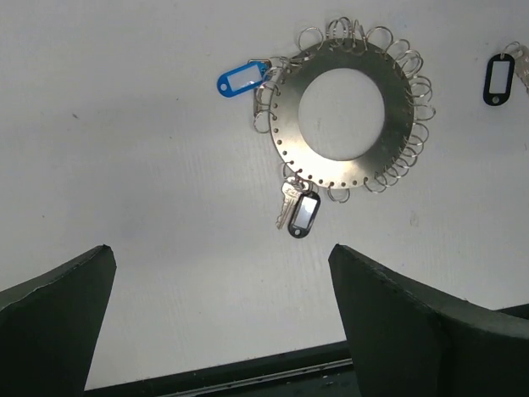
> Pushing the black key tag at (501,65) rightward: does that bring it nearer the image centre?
no
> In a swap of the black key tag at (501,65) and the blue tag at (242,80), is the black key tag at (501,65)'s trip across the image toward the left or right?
left
